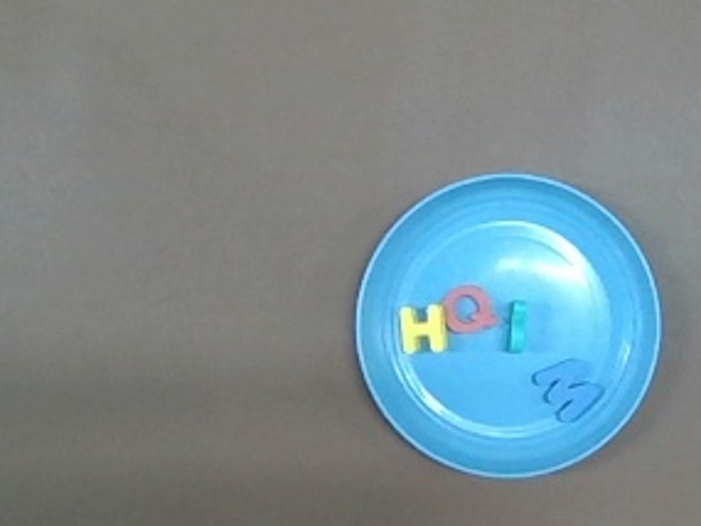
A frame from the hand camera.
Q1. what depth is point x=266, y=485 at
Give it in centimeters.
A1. Around 65.9 centimeters

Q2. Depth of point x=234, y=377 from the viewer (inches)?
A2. Around 26.1 inches

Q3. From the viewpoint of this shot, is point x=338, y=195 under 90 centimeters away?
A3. Yes

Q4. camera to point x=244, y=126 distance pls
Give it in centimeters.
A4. Around 66.4 centimeters

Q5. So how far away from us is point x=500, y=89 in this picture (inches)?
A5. Around 24.9 inches

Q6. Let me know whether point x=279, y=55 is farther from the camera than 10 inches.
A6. Yes

